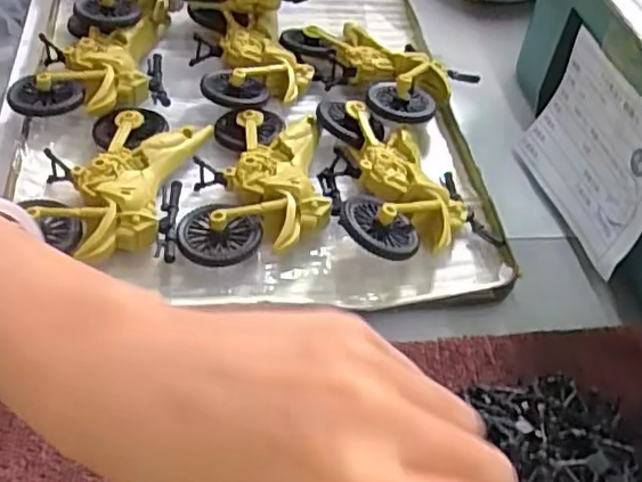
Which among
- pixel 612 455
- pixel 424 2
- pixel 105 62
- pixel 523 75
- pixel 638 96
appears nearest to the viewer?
pixel 612 455

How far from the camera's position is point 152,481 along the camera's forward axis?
0.18 meters

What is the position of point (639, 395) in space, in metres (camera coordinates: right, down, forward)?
(0.133, 0.065, 0.293)

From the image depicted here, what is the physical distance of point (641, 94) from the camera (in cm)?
30.1

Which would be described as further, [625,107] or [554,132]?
[554,132]

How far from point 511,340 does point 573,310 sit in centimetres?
3.7

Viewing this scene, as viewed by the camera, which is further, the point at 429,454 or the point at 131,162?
the point at 131,162

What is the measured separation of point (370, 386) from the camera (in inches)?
6.67

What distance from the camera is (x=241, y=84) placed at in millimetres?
377

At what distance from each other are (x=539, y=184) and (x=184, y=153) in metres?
0.19

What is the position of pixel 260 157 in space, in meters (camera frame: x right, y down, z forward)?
(-0.030, -0.041, 0.337)

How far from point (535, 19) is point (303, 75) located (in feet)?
0.49

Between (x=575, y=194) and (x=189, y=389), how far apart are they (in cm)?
24.5

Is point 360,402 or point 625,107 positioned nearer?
point 360,402

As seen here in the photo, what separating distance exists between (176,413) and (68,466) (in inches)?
3.82

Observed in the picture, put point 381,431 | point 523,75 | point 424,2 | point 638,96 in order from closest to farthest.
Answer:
point 381,431 < point 638,96 < point 523,75 < point 424,2

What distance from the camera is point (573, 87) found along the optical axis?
36.3 cm

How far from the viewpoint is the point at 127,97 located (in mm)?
371

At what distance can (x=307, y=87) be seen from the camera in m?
0.40

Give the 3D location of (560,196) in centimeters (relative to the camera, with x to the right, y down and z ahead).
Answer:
(12.4, -2.3, 36.2)

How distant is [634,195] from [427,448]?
0.654 feet

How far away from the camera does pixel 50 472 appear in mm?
244

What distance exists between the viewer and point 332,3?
47.5cm
